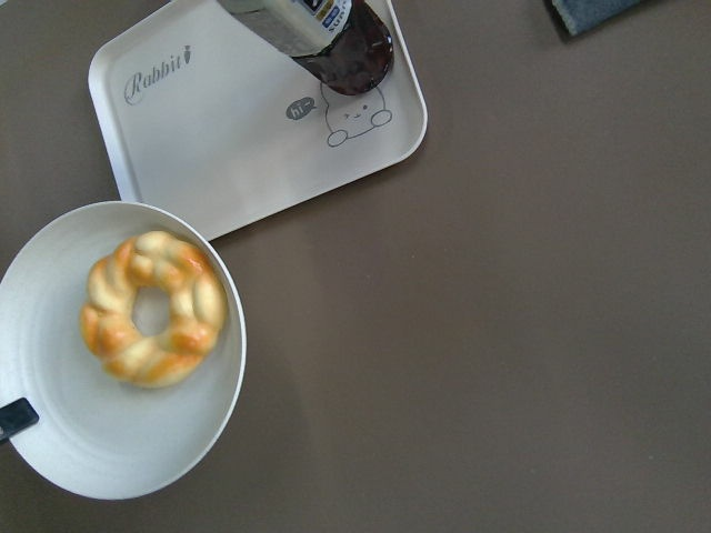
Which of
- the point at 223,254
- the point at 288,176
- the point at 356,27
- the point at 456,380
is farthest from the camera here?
the point at 223,254

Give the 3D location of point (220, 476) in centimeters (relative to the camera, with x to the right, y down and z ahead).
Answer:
(-13.3, 20.7, 50.0)

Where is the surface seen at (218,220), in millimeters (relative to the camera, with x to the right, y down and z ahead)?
(-131, -42, 485)

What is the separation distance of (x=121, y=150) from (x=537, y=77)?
39.6cm

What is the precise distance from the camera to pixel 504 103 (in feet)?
1.286

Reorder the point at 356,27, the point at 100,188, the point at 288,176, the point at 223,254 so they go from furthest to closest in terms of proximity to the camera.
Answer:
1. the point at 100,188
2. the point at 223,254
3. the point at 288,176
4. the point at 356,27

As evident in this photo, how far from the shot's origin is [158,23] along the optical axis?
1.631 feet

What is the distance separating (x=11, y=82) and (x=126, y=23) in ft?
0.557

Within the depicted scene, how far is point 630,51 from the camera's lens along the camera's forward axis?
0.361 meters

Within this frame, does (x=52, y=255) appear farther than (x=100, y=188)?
No

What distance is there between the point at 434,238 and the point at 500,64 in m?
0.141

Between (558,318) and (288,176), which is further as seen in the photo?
(288,176)

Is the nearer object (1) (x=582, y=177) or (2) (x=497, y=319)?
(1) (x=582, y=177)

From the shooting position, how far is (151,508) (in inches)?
20.95

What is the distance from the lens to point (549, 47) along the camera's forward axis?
0.379 meters

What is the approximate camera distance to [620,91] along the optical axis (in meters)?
0.364

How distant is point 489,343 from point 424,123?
7.13 inches

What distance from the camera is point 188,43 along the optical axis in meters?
0.487

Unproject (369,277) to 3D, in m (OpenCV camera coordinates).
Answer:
(0.011, 0.010, 0.437)

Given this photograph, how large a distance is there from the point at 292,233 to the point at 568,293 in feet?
0.768

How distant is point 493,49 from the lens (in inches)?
15.45

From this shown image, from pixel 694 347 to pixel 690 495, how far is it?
107mm

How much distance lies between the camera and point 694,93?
349 millimetres
